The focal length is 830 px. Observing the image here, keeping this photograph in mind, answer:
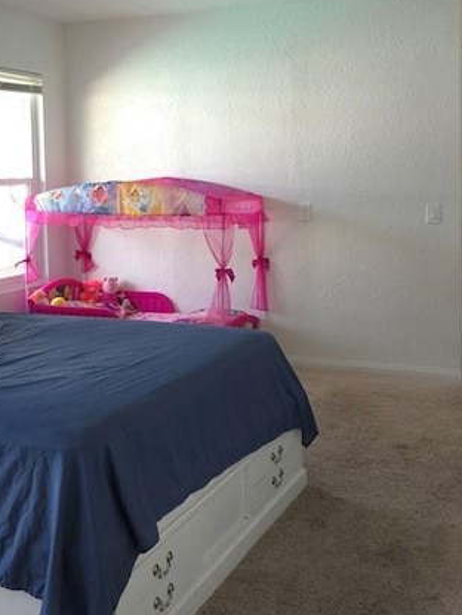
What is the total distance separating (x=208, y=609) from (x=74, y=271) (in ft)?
13.0

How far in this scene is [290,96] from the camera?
5492 mm

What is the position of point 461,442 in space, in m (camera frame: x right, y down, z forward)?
(1.15, 0.66, 4.25)

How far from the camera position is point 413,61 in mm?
5140

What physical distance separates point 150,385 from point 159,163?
349 centimetres

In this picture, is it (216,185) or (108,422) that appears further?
(216,185)

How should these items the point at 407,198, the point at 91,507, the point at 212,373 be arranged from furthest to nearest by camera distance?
1. the point at 407,198
2. the point at 212,373
3. the point at 91,507

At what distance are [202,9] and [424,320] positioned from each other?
8.52 feet

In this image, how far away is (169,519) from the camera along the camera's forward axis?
2597 mm

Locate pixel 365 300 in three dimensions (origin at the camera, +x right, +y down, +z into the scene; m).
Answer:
(0.89, -0.05, 5.53)

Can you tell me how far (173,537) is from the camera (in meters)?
2.63

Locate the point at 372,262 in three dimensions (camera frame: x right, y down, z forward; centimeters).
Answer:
(93, -31, 547)

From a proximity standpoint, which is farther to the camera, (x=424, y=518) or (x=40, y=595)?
(x=424, y=518)

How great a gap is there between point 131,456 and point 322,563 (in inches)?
39.9

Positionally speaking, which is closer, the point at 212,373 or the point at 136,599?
the point at 136,599

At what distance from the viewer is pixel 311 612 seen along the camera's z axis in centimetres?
276

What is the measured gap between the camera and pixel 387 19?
516 centimetres

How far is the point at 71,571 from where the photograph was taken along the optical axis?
2.22 m

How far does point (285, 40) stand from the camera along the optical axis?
214 inches

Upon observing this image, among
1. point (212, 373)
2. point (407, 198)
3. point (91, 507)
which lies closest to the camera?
point (91, 507)

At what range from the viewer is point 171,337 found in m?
3.47

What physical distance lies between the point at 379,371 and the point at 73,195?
7.81ft

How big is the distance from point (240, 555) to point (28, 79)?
3.90 meters
